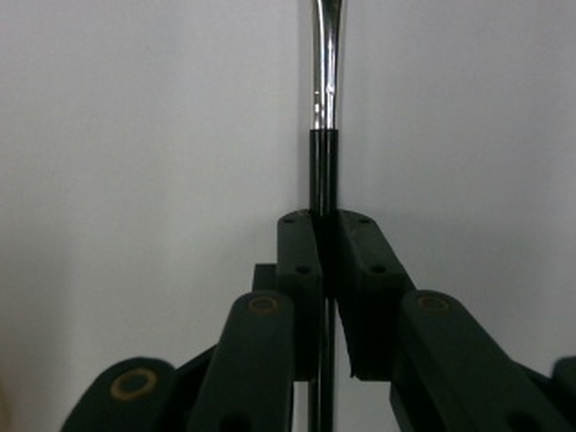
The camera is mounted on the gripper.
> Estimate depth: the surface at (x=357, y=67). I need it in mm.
105 mm
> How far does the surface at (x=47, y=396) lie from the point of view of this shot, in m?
0.123 m
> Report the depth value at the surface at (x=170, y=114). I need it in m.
0.109 m
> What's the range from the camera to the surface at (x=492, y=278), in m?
0.113 m
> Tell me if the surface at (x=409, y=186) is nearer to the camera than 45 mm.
no
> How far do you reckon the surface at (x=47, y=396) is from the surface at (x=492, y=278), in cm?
14.1 cm
